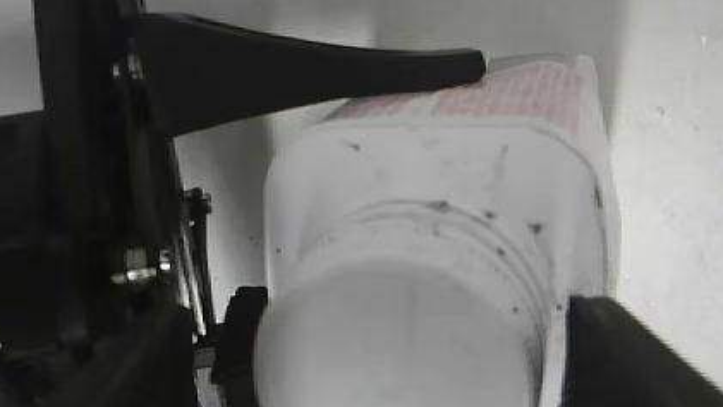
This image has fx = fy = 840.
**Question:** Going by the picture from the wrist, should the gripper shift up or shift down to point at the bottle?
**Answer:** up

**Question:** Give the straight-line distance between the white cap and the tool tip.
**Answer:** 7 millimeters

**Question:** How far does the camera sit from the bottle?
**Answer:** 125 millimeters

**Question:** Give the horizontal offset in the image from the fingertips to the bottle.
**Answer:** 9 millimeters to the right

